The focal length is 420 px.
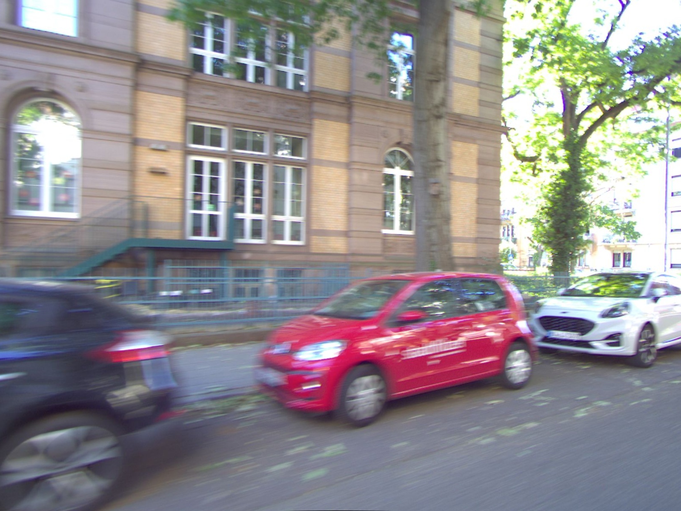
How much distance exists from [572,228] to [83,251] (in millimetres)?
17589

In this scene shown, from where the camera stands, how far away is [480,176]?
16.4 meters

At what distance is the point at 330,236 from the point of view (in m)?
14.0

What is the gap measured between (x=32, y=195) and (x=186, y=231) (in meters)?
3.90

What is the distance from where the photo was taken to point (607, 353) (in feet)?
24.5

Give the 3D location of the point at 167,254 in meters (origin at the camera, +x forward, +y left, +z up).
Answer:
(11.99, 4.95, 0.04)

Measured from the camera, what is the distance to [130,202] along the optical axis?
11648 millimetres

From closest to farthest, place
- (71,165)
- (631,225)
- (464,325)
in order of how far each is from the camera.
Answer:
1. (464,325)
2. (71,165)
3. (631,225)

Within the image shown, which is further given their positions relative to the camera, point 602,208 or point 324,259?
point 602,208

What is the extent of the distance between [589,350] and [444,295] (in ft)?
13.8

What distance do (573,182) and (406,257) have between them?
331 inches

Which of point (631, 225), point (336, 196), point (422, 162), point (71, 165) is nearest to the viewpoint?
point (422, 162)

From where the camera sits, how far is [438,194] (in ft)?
33.4

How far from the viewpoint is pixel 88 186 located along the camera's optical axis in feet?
36.2

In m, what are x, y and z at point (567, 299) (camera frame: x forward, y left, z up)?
(7.18, -3.89, -0.72)

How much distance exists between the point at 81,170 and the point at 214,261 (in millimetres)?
4092

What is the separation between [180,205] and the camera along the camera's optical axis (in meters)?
12.2

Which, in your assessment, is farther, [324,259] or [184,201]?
[324,259]

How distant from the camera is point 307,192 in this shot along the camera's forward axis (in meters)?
13.8

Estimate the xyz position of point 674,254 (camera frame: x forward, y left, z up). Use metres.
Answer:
(39.56, -31.58, 0.12)

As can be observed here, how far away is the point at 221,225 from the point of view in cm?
1298

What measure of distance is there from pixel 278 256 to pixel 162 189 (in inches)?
152

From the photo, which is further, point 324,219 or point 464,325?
point 324,219
